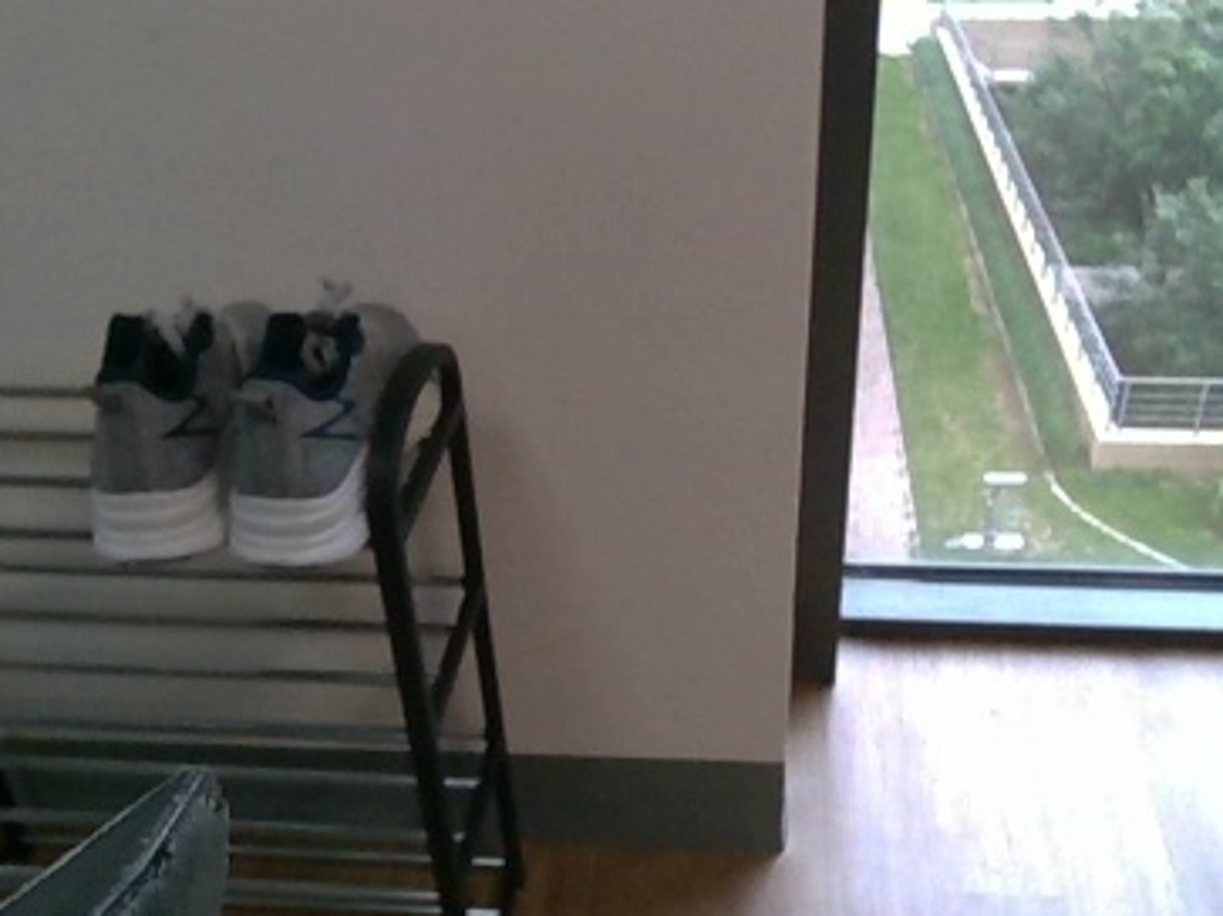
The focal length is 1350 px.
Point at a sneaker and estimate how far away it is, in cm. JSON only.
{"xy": [311, 399], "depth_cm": 74.1}
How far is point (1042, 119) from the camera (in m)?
1.138
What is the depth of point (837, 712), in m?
1.325
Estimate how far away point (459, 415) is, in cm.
85.2
